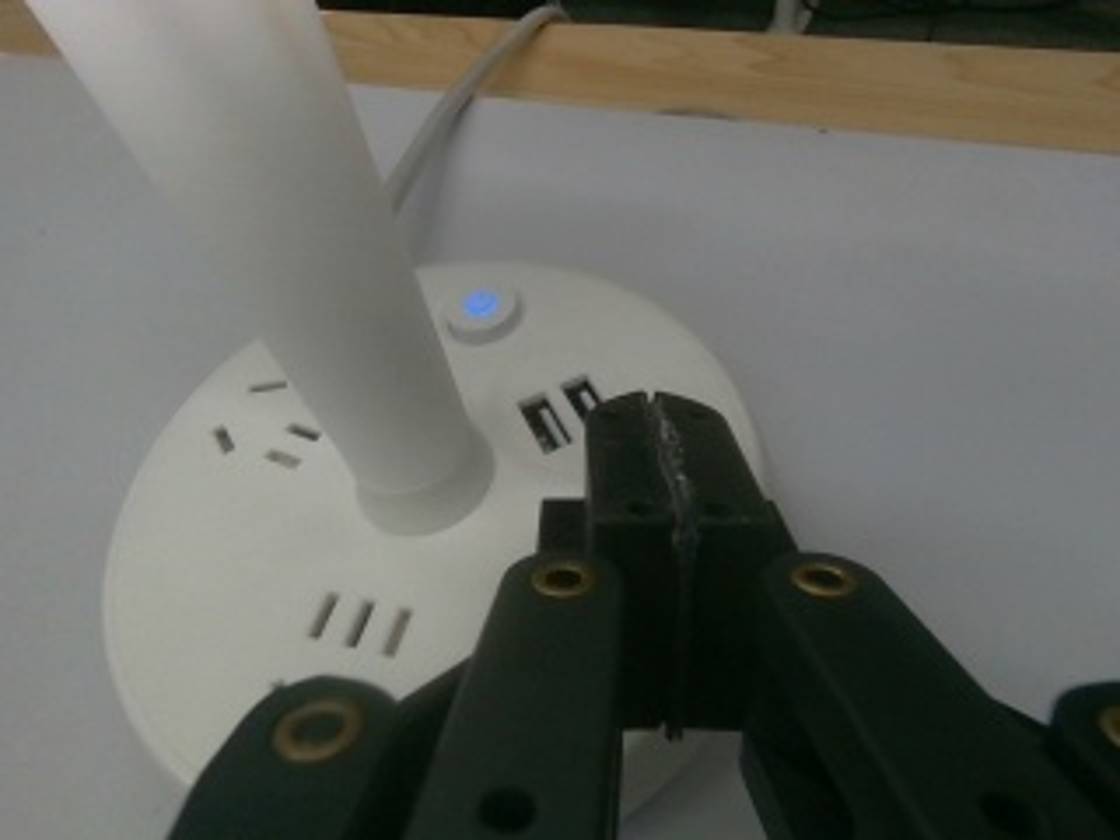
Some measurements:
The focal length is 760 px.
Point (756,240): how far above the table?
0.000 metres
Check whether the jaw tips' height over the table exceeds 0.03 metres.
yes
